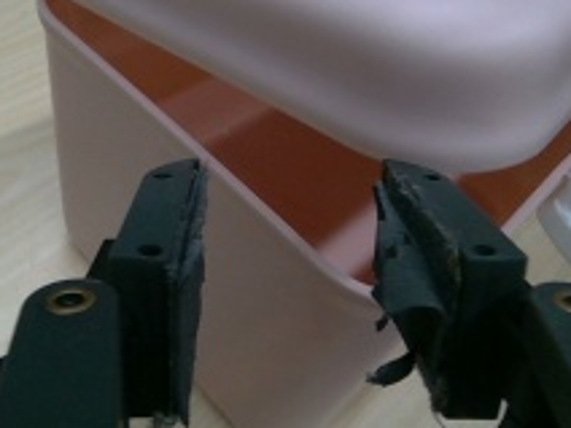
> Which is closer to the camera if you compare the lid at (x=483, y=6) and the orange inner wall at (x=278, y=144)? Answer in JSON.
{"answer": "lid"}
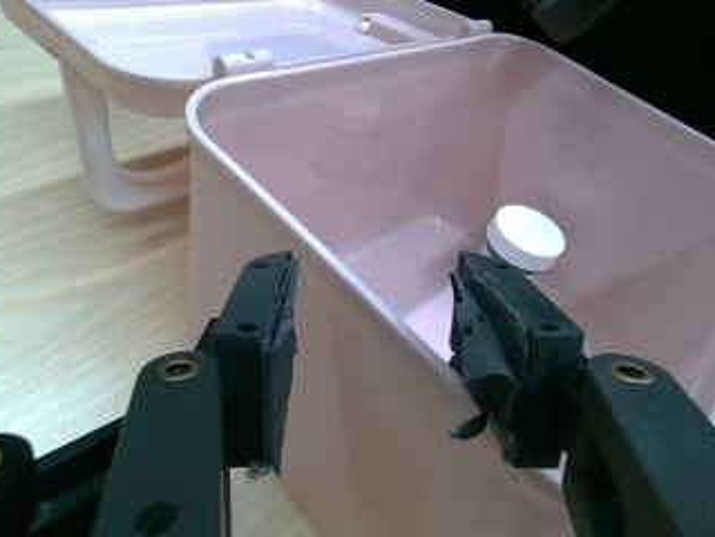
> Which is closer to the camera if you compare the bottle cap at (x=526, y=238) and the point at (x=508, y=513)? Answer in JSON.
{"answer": "point at (x=508, y=513)"}
